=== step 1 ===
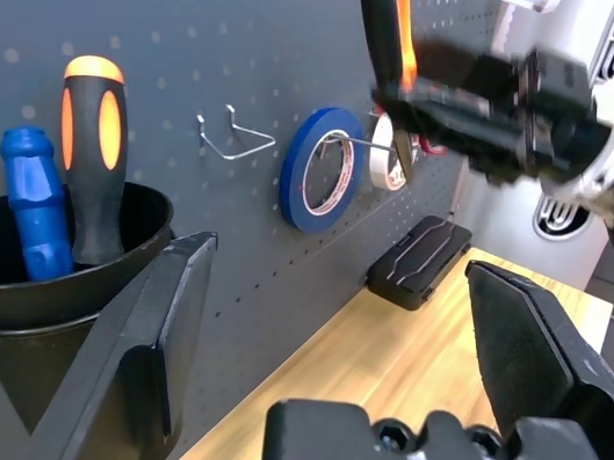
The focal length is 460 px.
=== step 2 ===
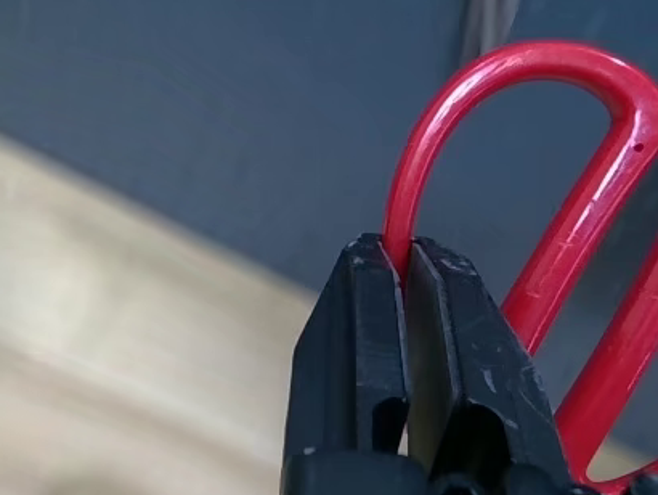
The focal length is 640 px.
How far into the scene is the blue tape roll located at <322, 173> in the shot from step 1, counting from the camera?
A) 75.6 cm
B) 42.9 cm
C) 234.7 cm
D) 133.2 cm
B
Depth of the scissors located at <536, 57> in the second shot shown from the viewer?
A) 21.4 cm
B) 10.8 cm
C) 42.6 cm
B
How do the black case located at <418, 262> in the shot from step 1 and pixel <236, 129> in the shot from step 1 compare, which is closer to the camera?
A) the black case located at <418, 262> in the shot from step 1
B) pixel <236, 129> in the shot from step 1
B
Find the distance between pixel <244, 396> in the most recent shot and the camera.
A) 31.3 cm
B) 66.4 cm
A
